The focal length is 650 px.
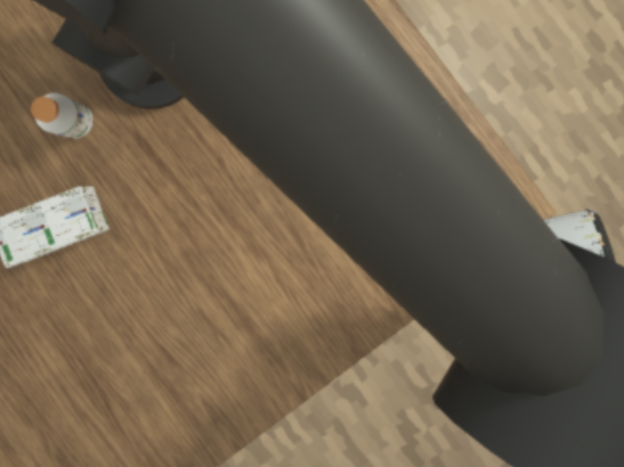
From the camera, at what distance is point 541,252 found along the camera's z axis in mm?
322

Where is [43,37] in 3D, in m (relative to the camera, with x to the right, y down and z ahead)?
(-0.375, -0.274, 0.868)

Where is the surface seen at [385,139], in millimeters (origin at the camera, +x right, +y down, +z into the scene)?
(29, -38, 265)

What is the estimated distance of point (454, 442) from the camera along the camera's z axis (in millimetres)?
1798

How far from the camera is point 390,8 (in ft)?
2.96

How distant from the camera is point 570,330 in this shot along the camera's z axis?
1.106ft

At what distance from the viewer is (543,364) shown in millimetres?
342

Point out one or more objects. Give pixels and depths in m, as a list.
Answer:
- box [48, 225]: 0.816 m
- bottle [63, 115]: 0.773 m

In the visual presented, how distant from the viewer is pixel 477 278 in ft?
1.00

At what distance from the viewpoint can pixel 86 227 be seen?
82.0 centimetres

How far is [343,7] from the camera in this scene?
247 mm
